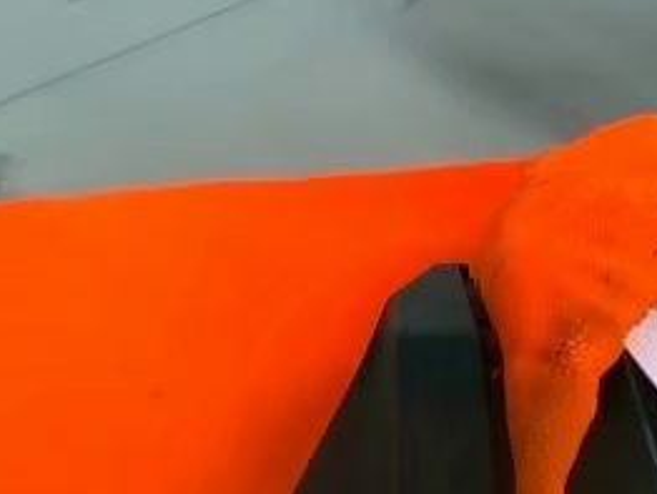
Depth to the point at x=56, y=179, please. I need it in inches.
8.0

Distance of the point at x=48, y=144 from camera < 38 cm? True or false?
True

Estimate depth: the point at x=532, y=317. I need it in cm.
7.7

